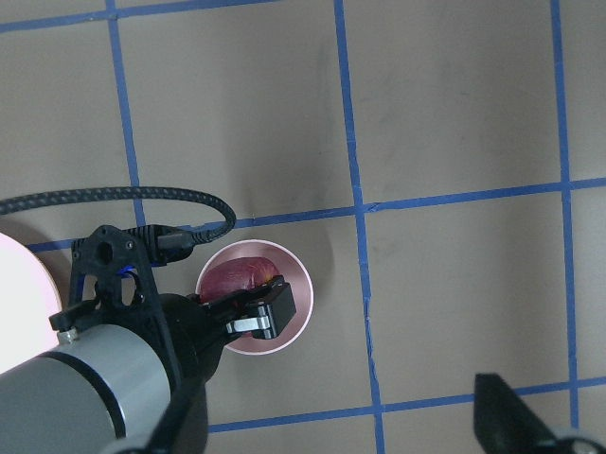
The estimated depth of the spot at (588, 357) from the camera is 51.4 cm.
The spot at (542, 386) has a depth from the camera of 51.6 cm.
Along the camera's viewing axis, the spot at (31, 188) is 48.1 cm out.
Between the spot at (229, 300) and the spot at (169, 286), the one more in the foreground is the spot at (229, 300).
Relative to the camera, the spot at (236, 261) sits at a depth of 44.7 cm.
As far as I can tell, the spot at (123, 46) is 46.8 cm from the camera.
